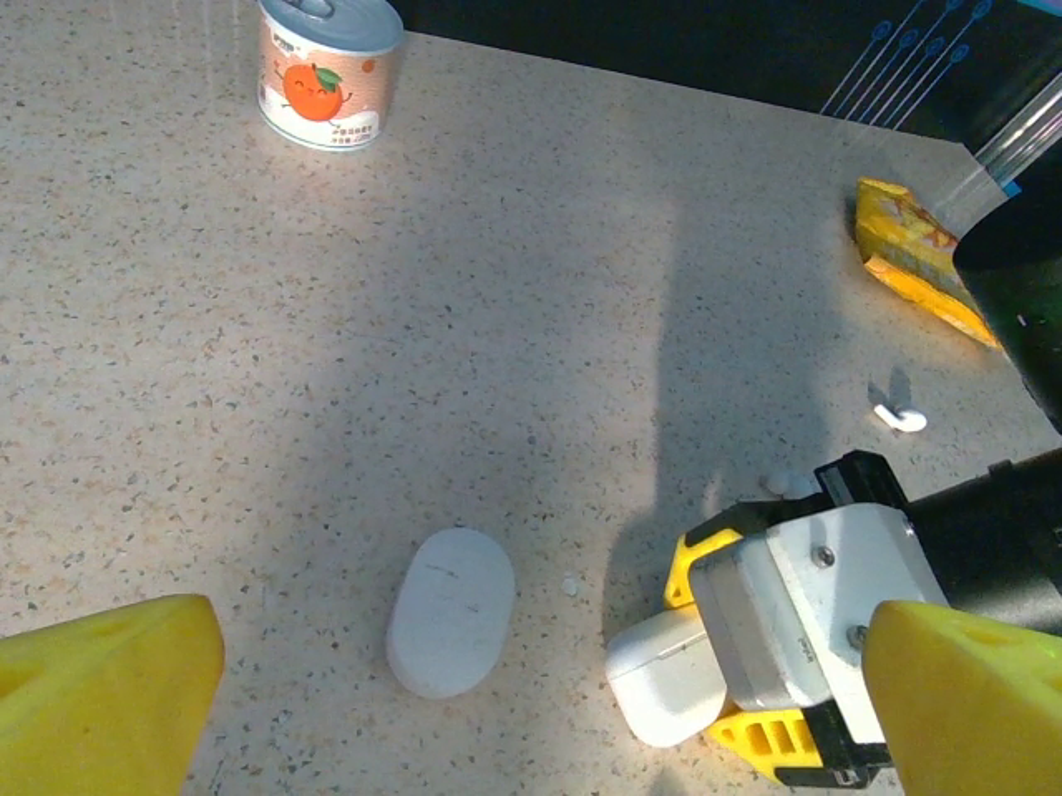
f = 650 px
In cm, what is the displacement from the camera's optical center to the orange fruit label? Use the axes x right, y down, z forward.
[-10.6, -17.1, 33.5]
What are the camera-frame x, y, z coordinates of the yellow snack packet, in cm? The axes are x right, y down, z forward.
[31.7, -11.8, 52.0]
